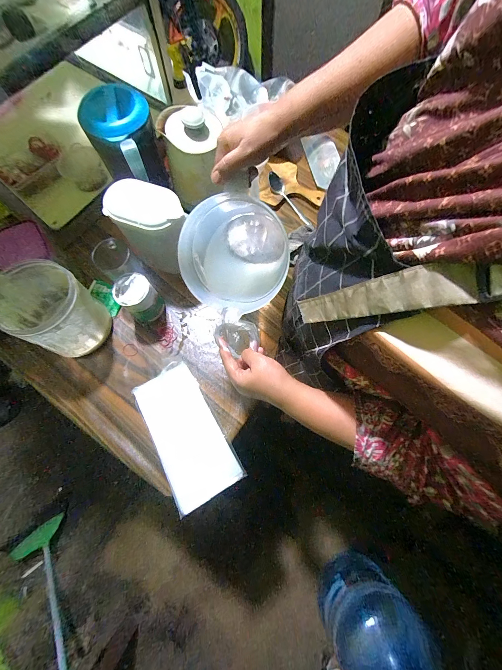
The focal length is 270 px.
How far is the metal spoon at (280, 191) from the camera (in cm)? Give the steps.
Edges: (270, 171), (310, 230)
Physical span across the view ≈ 19.5 cm
Span in the image = √((310 - 270)² + (230 - 171)²) = 71 px
Depth = focal length · physical span / span in the image = 270 · 19.5 / 71 = 74.2 cm
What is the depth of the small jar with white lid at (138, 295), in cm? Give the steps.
Edges: (121, 277), (158, 320)
Physical span across the view ≈ 12.3 cm
Span in the image = √((158 - 121)² + (320 - 277)²) = 57 px
Depth = focal length · physical span / span in the image = 270 · 12.3 / 57 = 58.3 cm
